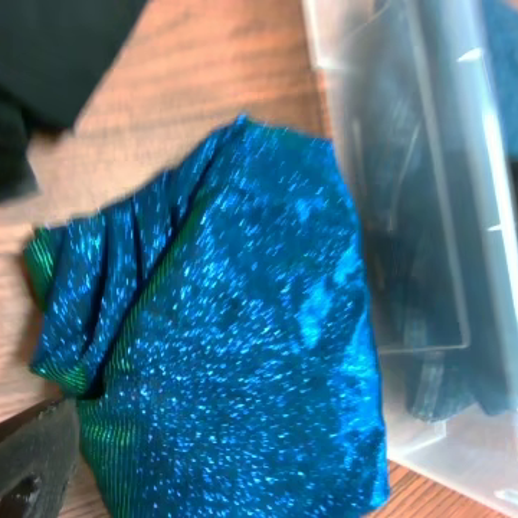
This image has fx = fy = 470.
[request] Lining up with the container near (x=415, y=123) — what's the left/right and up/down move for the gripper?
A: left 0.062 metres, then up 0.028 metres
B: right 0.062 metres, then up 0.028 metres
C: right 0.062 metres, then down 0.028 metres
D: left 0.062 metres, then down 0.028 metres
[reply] B: right 0.062 metres, then up 0.028 metres
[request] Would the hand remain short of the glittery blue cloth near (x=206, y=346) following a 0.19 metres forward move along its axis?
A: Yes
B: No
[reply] B: No
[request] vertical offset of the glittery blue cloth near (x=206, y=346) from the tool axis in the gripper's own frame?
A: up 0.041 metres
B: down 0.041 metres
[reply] B: down 0.041 metres
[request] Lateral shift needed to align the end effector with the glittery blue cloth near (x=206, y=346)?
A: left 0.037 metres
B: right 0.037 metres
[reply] A: left 0.037 metres
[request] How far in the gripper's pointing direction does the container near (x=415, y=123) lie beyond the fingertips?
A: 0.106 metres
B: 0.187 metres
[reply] B: 0.187 metres
